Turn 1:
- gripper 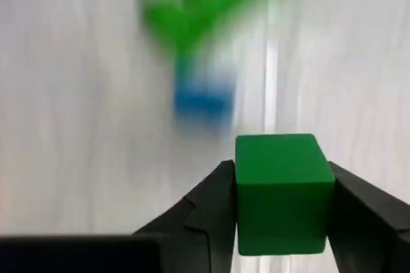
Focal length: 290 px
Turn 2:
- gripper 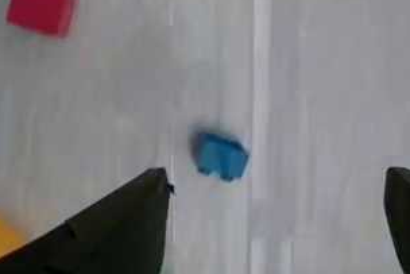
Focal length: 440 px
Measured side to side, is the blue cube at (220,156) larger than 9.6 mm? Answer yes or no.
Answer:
yes
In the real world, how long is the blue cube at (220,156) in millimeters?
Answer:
34 mm
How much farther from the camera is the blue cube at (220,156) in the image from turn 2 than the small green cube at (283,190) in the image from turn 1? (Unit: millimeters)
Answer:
201 mm
